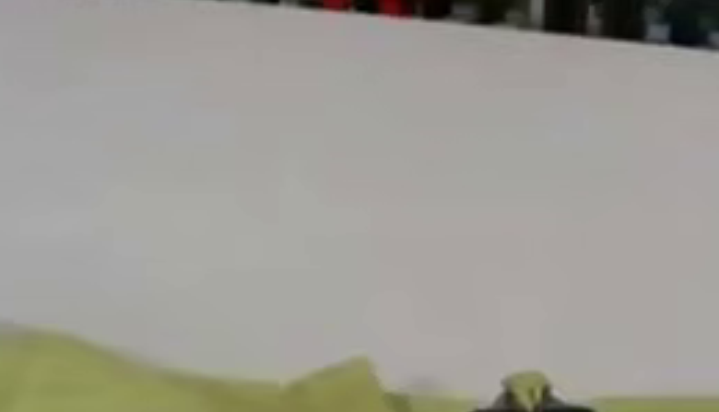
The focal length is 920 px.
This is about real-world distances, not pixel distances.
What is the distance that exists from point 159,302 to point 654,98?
0.953ft

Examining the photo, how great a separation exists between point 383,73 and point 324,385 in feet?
0.880

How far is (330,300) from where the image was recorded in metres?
0.358

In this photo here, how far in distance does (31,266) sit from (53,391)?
0.095m

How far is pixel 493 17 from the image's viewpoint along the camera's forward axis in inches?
49.36

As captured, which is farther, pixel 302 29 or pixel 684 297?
pixel 302 29

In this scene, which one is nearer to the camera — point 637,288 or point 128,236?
point 637,288

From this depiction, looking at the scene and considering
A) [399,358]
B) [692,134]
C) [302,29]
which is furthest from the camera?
[302,29]

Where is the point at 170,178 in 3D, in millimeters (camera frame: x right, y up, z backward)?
(-85, 12, -442)

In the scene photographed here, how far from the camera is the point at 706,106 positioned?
48.4 centimetres

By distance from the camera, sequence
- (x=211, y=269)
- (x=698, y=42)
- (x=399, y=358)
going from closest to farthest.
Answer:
(x=399, y=358) → (x=211, y=269) → (x=698, y=42)

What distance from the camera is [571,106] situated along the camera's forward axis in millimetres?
490

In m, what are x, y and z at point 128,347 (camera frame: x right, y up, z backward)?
(-0.080, -0.050, -0.341)

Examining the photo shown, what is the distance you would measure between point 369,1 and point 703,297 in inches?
37.33

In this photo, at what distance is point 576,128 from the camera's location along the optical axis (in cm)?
46.8

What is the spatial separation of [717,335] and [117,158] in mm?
288

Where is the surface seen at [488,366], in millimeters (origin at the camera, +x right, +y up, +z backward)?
(46, -57, -320)

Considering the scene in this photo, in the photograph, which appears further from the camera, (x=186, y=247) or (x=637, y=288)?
(x=186, y=247)

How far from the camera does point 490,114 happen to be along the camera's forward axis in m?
0.483

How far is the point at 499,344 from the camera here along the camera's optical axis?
1.081 ft

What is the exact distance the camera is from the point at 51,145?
1.551 ft

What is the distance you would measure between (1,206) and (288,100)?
15.2 centimetres

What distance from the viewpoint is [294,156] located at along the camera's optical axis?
1.495 ft
